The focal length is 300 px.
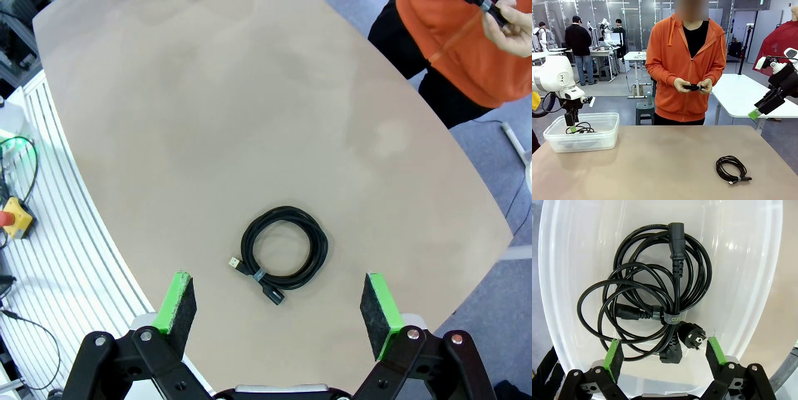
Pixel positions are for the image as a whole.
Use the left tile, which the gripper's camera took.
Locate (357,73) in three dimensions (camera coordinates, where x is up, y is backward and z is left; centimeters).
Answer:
(24.8, -50.5, -16.6)

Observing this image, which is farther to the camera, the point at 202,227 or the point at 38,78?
the point at 38,78

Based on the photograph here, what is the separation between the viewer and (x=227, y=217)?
459 mm

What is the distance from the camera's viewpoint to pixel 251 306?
435 mm

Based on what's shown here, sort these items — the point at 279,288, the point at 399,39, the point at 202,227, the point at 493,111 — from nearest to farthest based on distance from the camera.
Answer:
the point at 279,288, the point at 202,227, the point at 399,39, the point at 493,111

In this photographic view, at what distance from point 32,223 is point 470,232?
97.8 centimetres

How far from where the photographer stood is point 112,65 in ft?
1.683

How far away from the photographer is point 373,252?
17.65 inches

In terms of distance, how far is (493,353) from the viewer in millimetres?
1207

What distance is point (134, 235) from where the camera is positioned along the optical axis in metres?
0.454

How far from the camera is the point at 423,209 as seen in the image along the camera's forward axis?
18.12 inches

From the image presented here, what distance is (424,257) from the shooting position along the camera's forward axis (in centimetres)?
44.6

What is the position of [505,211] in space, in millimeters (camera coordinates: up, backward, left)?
(-29, -1353, -1375)

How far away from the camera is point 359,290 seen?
438 millimetres

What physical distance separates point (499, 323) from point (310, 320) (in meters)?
1.558

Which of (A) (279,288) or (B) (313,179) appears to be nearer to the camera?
(A) (279,288)

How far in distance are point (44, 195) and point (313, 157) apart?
0.656 m

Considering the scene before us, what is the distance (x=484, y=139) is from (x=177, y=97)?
1.744 m

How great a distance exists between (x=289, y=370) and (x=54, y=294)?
57.2 cm

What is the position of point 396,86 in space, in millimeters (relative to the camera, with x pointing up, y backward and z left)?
(225, -501, -241)

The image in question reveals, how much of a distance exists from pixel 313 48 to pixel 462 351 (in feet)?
1.831

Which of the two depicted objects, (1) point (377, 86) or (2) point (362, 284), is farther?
(1) point (377, 86)

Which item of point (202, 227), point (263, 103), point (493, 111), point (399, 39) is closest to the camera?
point (202, 227)
